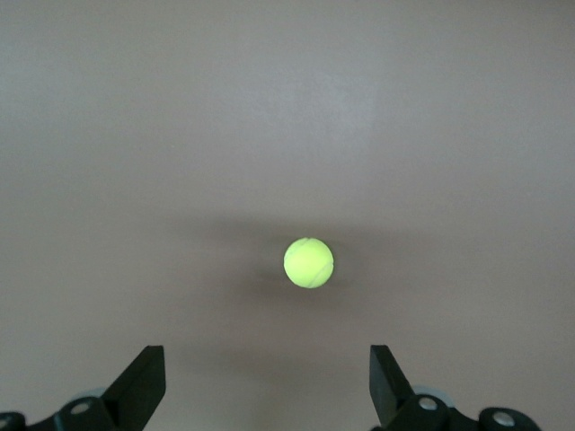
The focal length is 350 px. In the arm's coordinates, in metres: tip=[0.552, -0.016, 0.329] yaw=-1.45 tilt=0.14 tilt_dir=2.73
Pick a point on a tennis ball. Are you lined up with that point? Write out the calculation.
Tennis ball: at (308, 259)
Spot straight below the gripper: (299, 215)
Gap right in the picture ~ 0.013 m
Gap up in the picture ~ -0.048 m
Picture right, in the arm's axes = (cos(yaw), sin(yaw)) = (cos(-1.45), sin(-1.45)) = (0.121, -0.993)
Picture up, in the arm's axes = (-sin(yaw), cos(yaw)) = (0.993, 0.121)
Move = gap right * picture right + gap up * picture up = 0.013 * (0.121, -0.993) + (-0.048) * (0.993, 0.121) = (-0.046, -0.019) m
Target = tip + move = (0.552, -0.016) + (-0.046, -0.019) = (0.506, -0.035) m
Length of the move = sqrt((-0.046)**2 + (-0.019)**2) = 0.050 m
Lined up (within 0.02 m)? 0.050 >= 0.02, so no
